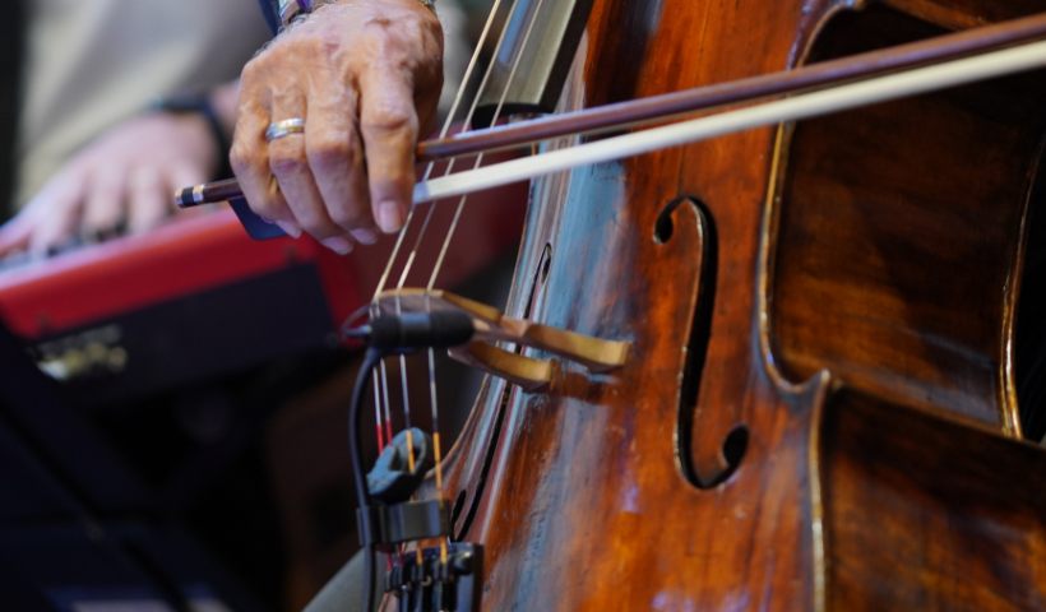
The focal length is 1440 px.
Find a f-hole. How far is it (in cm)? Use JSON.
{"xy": [699, 341], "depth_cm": 69.3}
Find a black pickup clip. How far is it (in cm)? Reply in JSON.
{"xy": [405, 523], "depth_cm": 67.2}
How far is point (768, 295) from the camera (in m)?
0.680
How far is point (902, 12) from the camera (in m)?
0.725
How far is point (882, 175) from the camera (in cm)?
75.1
